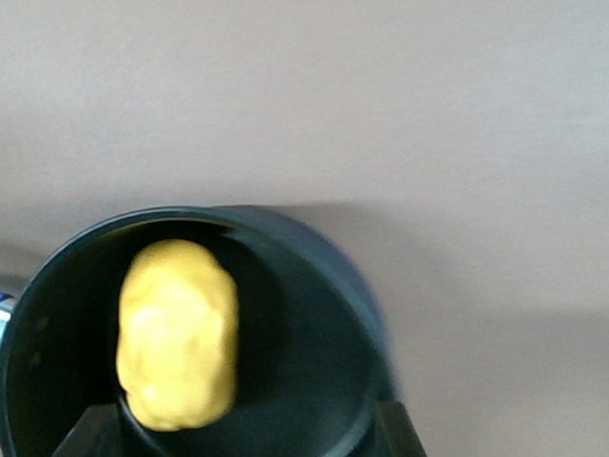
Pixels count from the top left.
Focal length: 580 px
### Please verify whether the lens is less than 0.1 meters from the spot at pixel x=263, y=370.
No.

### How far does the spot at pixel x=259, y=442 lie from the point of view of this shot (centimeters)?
It's 30.2 centimeters away.

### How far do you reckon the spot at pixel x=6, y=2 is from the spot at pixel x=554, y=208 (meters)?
Close to 0.306 meters.

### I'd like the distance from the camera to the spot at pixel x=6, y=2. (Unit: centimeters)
I'd say 30.9 centimeters.

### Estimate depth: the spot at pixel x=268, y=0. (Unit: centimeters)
It's about 28.7 centimeters away.

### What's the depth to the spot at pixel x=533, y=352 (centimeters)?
About 28.6 centimeters.

